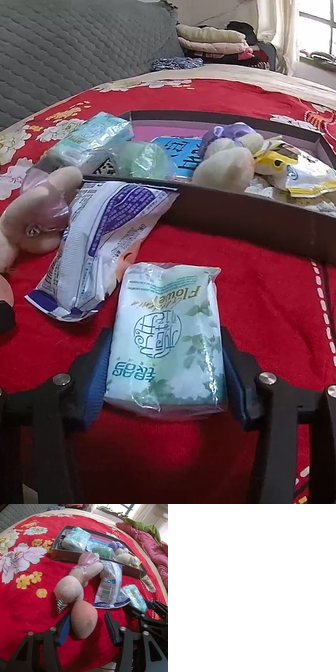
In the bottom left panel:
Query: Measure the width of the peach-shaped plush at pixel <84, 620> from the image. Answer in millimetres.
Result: 35mm
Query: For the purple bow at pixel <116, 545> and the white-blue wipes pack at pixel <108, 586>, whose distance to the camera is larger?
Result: The purple bow
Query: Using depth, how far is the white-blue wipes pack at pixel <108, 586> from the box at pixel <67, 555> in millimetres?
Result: 103mm
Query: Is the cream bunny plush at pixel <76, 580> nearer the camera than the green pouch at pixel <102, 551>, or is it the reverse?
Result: The cream bunny plush
